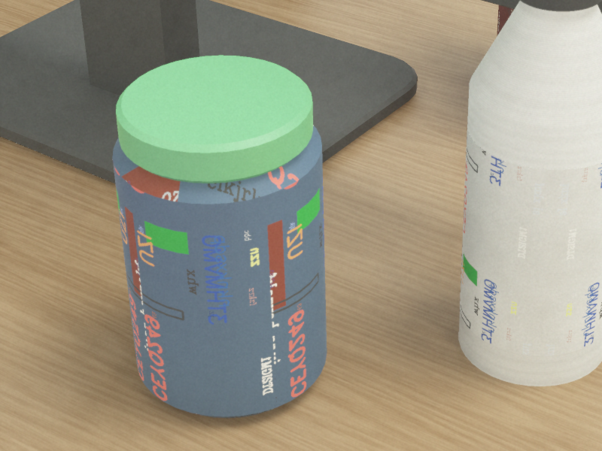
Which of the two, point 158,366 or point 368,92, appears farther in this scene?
point 368,92

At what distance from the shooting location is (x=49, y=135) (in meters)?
0.694

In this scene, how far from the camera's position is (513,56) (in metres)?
0.485

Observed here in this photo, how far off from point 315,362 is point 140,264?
0.080m

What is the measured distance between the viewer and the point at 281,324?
51.0 centimetres

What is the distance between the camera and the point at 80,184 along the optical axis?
67.4 cm

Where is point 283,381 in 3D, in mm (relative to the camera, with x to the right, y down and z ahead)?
(-6, 57, 524)

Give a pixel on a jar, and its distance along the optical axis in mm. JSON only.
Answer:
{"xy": [223, 233], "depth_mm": 480}

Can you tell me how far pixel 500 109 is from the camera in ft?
1.602

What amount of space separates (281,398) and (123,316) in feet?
0.304

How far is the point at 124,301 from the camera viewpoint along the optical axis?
596mm

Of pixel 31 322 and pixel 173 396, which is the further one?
pixel 31 322

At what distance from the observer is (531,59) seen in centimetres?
48.1

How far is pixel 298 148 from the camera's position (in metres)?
0.483

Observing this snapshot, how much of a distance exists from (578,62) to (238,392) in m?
0.168

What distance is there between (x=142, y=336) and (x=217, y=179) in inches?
3.28

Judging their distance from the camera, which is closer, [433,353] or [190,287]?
[190,287]

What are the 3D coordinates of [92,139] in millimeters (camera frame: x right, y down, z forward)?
(-100, -42, 689)
